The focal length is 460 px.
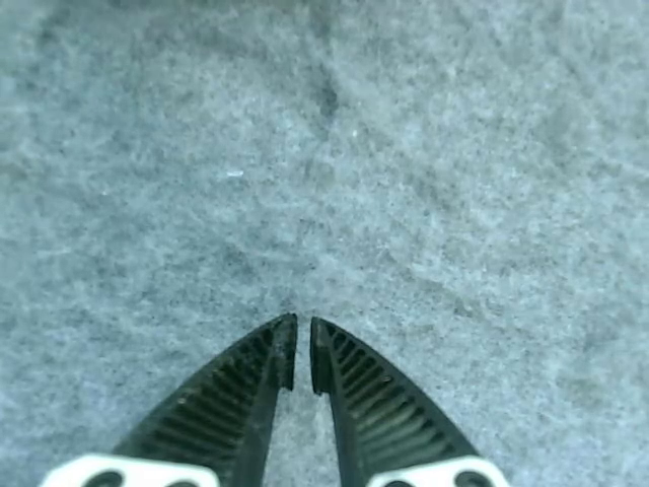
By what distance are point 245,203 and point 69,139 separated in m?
0.053

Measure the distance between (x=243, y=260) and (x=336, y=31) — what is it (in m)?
0.076

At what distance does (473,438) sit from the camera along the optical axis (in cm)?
13.4

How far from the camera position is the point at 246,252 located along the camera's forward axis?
13.3 cm

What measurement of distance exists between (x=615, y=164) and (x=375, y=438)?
0.391 feet

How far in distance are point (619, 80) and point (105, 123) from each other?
0.527ft

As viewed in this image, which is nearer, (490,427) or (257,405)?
(257,405)

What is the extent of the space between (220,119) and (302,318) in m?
0.064

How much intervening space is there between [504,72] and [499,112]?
13mm

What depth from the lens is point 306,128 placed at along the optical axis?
138 mm

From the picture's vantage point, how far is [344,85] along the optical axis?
14.0 centimetres

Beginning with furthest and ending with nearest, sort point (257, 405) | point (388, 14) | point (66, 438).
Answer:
1. point (388, 14)
2. point (66, 438)
3. point (257, 405)

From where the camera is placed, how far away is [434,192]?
0.456 ft

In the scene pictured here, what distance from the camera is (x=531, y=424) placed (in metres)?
0.136

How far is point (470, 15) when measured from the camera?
5.79 inches

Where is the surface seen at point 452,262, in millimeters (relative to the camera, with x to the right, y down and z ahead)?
(35, 5, 138)

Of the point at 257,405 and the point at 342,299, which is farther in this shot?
the point at 342,299

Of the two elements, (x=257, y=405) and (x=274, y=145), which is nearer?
(x=257, y=405)

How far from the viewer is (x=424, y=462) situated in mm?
79

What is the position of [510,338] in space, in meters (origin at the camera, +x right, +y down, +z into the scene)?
(0.052, 0.028, 0.138)

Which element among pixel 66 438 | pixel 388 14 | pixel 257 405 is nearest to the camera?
pixel 257 405

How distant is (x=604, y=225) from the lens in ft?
0.472

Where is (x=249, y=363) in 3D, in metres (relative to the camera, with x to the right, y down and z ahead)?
(-0.020, 0.027, 0.103)
